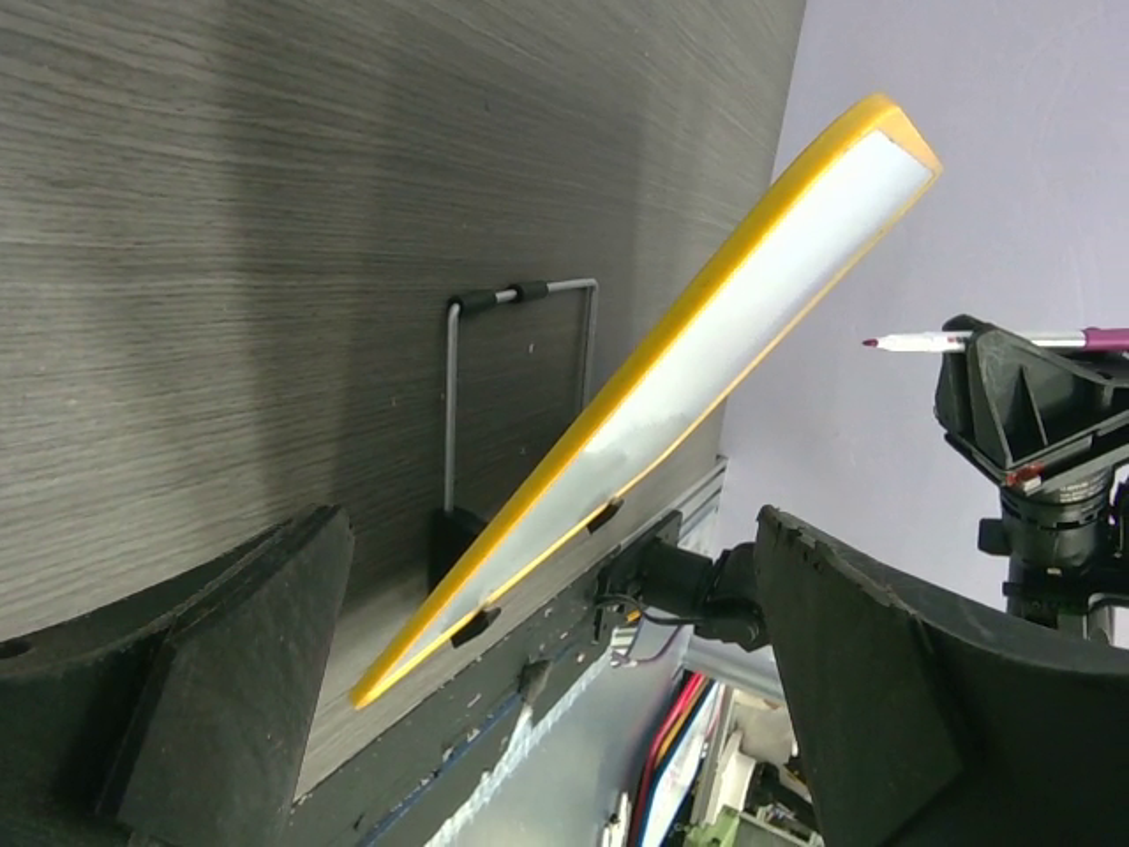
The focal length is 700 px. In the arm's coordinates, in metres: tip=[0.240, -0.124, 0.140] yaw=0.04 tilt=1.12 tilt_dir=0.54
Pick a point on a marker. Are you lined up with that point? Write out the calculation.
Marker: at (1080, 339)
Where the gripper would land, going straight down: (175, 401)
Gap right in the image ≈ 0.347 m
Gap up in the image ≈ -0.034 m (measured in the arm's xy plane; from this camera angle, the point appears above the landing spot)
Image right, in the arm's axes = (cos(yaw), sin(yaw)) = (cos(0.04), sin(0.04)) = (0.999, 0.040)
Image up, in the arm's axes = (-sin(yaw), cos(yaw)) = (-0.040, 0.999)
Move = gap right · image right + gap up · image up = 0.347 · (0.999, 0.040) + (-0.034) · (-0.040, 0.999) = (0.348, -0.020) m
New position = tip + move = (0.240, -0.124) + (0.348, -0.020) = (0.588, -0.144) m
Length of the move = √(0.348² + (-0.020)²) = 0.349 m
Lined up (within 0.02 m)? 0.349 ≥ 0.02, so no
